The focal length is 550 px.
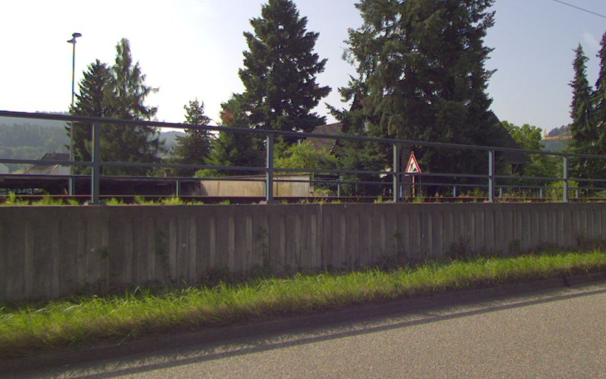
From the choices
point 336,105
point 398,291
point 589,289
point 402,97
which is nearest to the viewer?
point 398,291

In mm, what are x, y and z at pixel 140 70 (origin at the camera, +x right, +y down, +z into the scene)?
(-21579, -15140, 71915)

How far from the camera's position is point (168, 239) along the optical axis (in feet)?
22.2

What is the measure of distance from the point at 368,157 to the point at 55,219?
86.8 ft

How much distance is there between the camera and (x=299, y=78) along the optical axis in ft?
233

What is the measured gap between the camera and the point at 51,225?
597 centimetres

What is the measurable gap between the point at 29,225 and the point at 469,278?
219 inches

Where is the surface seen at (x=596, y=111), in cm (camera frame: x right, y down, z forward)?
(2593, -664, 4900)

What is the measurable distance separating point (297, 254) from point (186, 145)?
5484cm

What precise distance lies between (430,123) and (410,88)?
4.37m

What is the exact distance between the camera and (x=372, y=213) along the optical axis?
8523 mm

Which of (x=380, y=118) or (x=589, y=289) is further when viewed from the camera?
(x=380, y=118)

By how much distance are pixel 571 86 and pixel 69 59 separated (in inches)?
1760

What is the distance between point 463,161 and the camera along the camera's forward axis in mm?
33278

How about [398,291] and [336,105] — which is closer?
[398,291]

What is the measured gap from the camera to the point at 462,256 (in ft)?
30.6

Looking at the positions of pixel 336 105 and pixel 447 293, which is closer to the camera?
pixel 447 293

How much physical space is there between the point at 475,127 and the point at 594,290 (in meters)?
28.6

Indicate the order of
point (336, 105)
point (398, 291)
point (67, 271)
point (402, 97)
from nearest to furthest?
point (67, 271) → point (398, 291) → point (402, 97) → point (336, 105)

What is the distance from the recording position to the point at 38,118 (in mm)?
6065

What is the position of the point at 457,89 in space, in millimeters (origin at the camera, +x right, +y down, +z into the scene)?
(8485, -5327, 30363)

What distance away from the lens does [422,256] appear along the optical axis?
9059 mm

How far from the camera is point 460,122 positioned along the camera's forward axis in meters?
31.3
